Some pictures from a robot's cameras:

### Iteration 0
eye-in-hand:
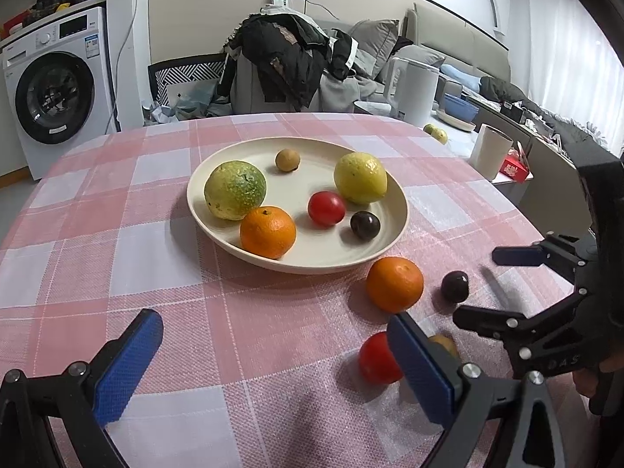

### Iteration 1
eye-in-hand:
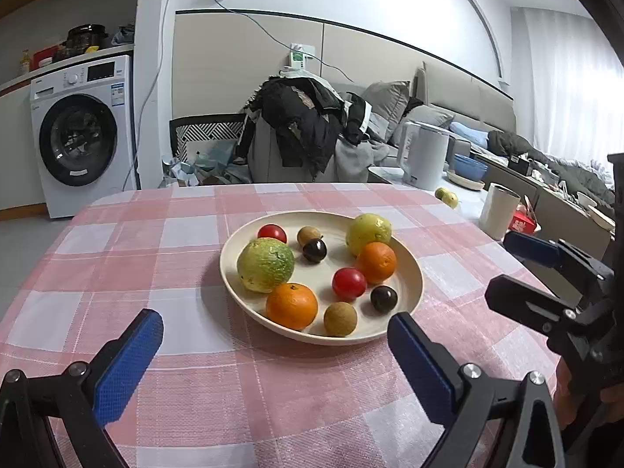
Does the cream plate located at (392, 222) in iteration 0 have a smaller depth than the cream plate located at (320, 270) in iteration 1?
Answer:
Yes.
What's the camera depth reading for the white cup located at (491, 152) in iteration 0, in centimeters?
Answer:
49
